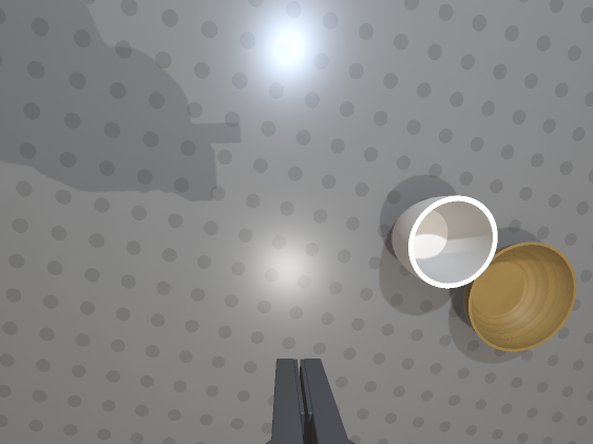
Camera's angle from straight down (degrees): 11°
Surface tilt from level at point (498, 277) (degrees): 0°
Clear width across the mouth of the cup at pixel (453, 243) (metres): 0.074 m
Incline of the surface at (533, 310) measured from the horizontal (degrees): 46°
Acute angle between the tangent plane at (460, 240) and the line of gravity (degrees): 15°
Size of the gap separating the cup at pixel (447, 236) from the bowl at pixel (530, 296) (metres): 0.015 m
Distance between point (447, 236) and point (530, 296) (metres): 0.124 m
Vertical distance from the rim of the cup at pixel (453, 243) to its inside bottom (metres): 0.052 m
